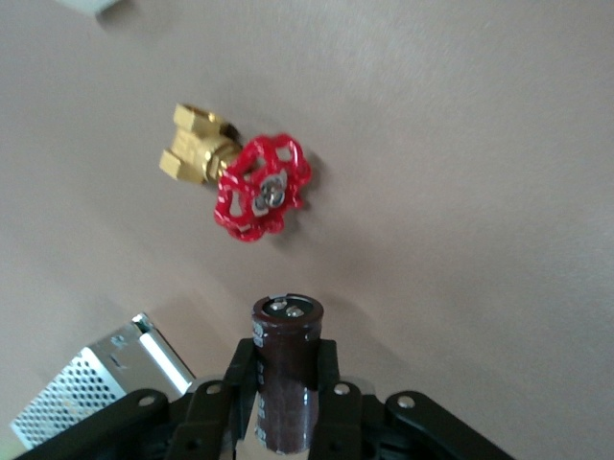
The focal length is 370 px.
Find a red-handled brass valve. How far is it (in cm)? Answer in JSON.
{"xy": [259, 181], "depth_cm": 15.2}
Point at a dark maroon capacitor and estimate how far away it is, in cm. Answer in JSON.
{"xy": [286, 320], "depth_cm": 14.5}
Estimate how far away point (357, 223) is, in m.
0.185
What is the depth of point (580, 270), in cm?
15.9
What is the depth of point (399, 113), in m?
0.168
